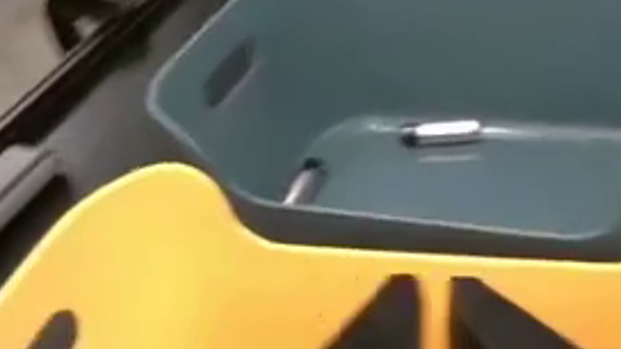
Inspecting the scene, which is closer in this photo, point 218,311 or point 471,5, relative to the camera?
point 218,311

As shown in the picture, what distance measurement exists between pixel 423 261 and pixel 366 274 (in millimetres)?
25

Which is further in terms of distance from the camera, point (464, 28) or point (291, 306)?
point (464, 28)

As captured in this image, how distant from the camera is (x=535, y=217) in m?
0.431

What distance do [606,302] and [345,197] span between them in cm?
22.5

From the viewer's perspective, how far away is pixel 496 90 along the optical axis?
18.47 inches

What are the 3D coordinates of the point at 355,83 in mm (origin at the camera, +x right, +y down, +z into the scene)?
(30, -60, 490)

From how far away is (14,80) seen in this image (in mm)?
2437

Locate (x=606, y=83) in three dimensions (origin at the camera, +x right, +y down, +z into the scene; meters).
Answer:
(0.180, -0.056, 0.437)

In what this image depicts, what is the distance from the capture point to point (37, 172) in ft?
1.806

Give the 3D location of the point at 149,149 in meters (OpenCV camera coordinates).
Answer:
(-0.125, -0.019, 0.589)

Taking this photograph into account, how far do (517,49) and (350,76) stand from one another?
0.356 feet

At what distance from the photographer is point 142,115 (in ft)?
2.080

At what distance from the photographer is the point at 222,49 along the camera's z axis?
420 mm

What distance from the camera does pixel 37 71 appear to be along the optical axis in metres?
2.451

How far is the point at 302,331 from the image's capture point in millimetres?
336

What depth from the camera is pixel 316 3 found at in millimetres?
454

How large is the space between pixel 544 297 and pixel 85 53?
0.539 m

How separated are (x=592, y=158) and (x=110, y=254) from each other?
0.303m

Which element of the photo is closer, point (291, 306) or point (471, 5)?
point (291, 306)

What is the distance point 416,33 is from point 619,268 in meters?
0.230
